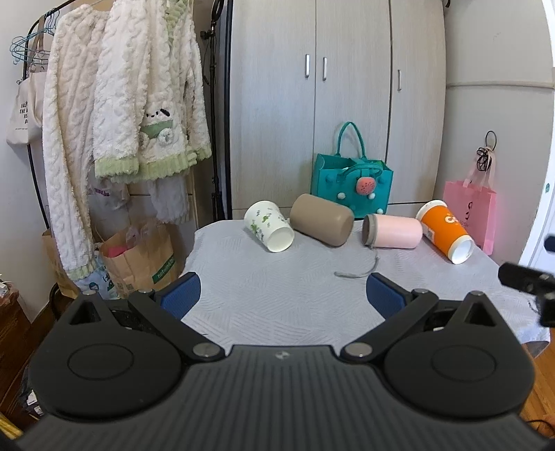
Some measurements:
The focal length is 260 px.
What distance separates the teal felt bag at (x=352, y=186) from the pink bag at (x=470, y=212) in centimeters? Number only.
54.6

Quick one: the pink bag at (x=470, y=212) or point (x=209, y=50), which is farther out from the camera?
point (x=209, y=50)

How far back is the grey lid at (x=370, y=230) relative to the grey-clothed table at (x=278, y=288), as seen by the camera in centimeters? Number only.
8.8

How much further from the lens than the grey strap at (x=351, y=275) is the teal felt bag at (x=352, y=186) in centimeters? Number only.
51.7

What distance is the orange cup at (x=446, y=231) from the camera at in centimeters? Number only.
42.7

